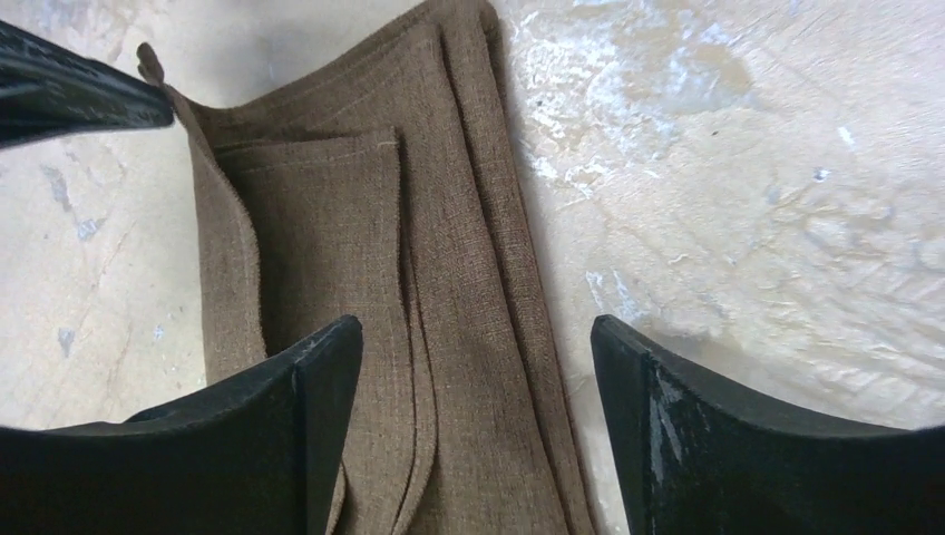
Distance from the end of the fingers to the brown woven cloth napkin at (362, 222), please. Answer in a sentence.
Measured at the fingertips, my distance to the brown woven cloth napkin is 7.6 cm.
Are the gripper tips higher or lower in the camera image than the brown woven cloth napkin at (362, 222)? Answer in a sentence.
The gripper tips are lower in the camera image.
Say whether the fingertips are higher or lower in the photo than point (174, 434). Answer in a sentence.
The fingertips are higher in the photo.
